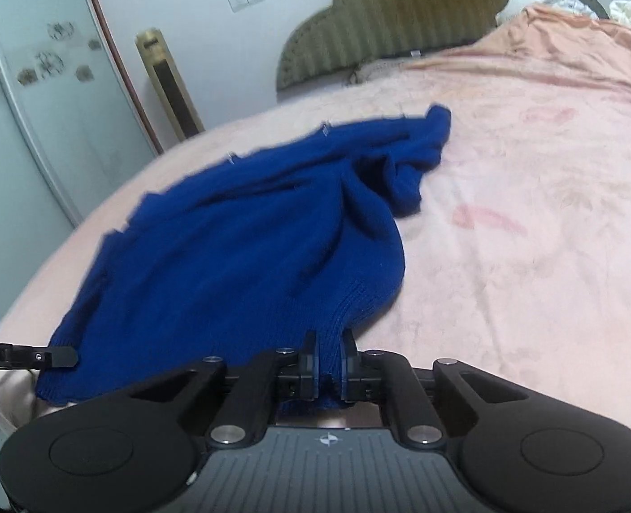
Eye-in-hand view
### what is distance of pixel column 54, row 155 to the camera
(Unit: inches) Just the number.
37.1

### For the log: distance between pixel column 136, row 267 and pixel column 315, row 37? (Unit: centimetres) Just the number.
150.4

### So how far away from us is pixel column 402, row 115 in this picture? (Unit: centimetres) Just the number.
45.3

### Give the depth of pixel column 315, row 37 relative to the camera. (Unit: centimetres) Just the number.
136.5

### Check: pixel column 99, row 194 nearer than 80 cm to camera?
no

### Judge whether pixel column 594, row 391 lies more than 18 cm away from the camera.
no

